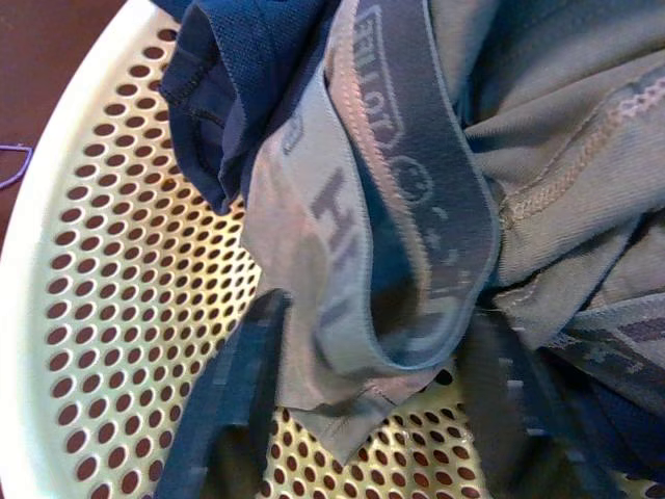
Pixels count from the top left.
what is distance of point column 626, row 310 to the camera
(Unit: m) 0.08m.
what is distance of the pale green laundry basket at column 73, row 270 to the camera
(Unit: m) 0.18m.
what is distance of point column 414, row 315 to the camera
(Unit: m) 0.10m.
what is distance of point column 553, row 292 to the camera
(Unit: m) 0.08m.
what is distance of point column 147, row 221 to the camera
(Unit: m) 0.22m.
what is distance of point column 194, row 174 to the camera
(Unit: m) 0.20m.
